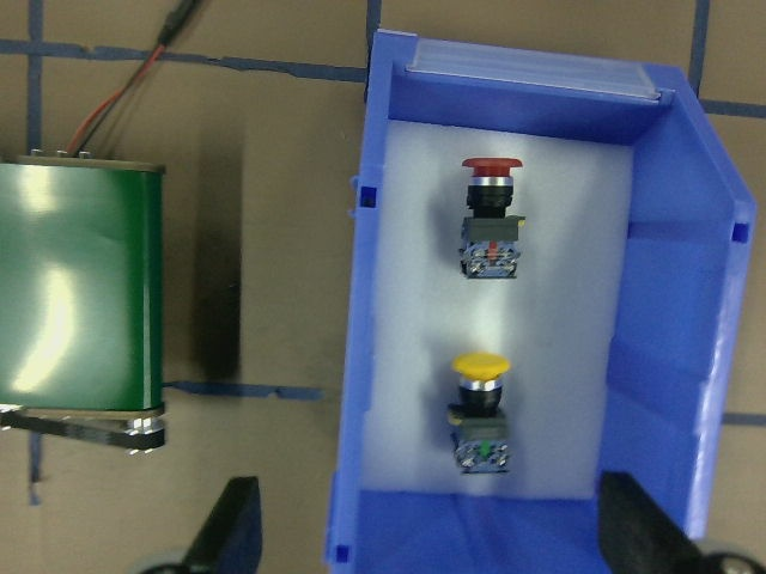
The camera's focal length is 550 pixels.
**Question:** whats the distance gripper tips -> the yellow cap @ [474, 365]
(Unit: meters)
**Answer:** 0.213 metres

